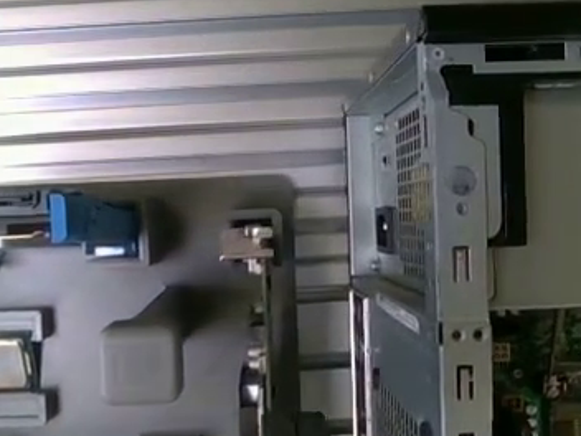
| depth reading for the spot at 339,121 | 38.2 centimetres |
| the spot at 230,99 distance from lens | 37.8 centimetres |
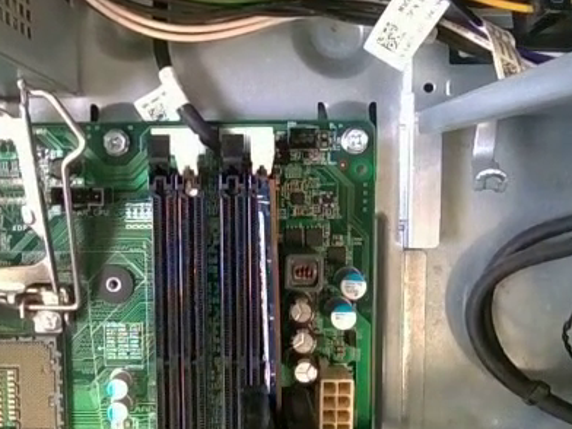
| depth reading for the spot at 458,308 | 19.8 centimetres |
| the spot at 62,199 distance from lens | 16.3 centimetres |
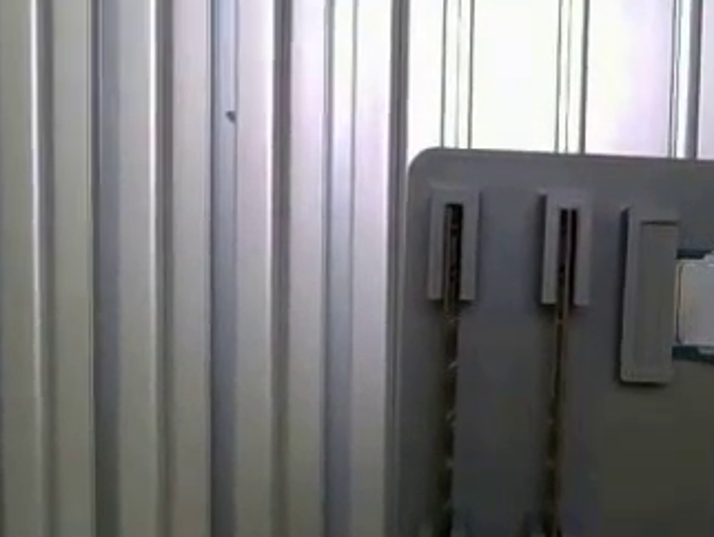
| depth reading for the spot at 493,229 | 29.0 centimetres |
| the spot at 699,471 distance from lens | 28.5 centimetres |
